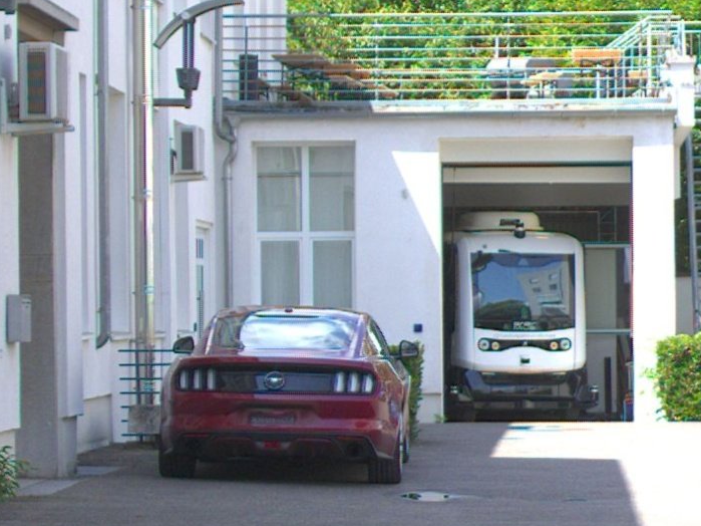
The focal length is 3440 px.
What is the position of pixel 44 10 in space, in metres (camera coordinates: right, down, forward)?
(-2.16, -1.77, 24.56)

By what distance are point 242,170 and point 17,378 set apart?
20.0 meters

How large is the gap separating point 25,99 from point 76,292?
3402mm

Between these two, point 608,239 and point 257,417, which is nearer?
point 257,417

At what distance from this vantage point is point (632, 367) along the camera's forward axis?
47.8m

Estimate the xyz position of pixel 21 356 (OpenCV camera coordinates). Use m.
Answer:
(-2.22, 0.63, 23.42)

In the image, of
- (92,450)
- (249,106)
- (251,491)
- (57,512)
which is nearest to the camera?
(57,512)

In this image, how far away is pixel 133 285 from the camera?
32.5 meters

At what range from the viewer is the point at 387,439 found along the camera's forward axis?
1033 inches

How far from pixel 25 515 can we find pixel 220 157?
632 inches

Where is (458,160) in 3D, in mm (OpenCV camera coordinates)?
(1364, -1292, 43375)

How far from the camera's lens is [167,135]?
34.9 meters

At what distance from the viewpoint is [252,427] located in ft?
86.4

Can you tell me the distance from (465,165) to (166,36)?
9.23 metres

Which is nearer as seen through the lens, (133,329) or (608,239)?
(133,329)

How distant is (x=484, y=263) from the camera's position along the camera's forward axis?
1771 inches

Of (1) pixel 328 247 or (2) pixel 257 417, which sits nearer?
(2) pixel 257 417

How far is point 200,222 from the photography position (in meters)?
37.8

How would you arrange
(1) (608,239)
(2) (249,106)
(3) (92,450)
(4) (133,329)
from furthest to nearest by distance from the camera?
(1) (608,239), (2) (249,106), (4) (133,329), (3) (92,450)

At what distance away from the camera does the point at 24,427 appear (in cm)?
2343

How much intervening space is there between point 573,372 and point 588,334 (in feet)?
2.00

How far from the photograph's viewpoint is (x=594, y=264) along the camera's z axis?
4615 centimetres

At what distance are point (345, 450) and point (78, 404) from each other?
2.09 metres
